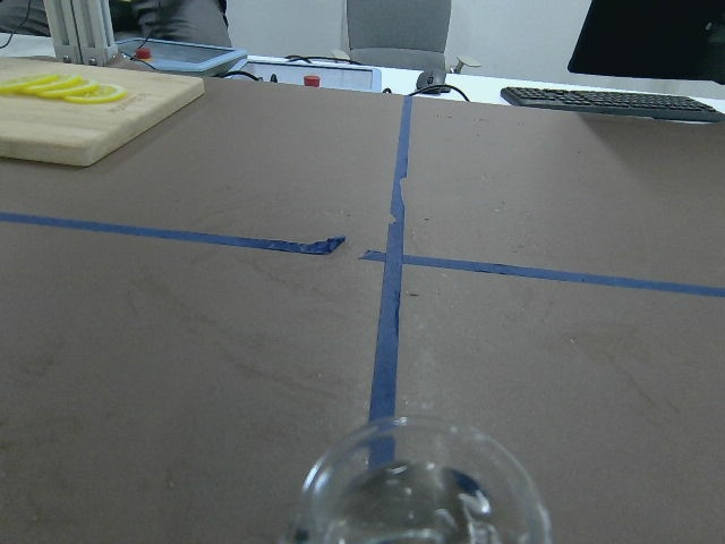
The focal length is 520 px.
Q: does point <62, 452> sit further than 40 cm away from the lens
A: Nope.
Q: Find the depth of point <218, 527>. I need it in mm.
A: Roughly 170 mm.
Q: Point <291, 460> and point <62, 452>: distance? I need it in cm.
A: Roughly 8.2 cm.
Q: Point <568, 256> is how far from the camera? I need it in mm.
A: Roughly 341 mm.
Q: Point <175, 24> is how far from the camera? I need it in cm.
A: Roughly 141.8 cm.
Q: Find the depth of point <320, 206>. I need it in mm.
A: Roughly 374 mm.
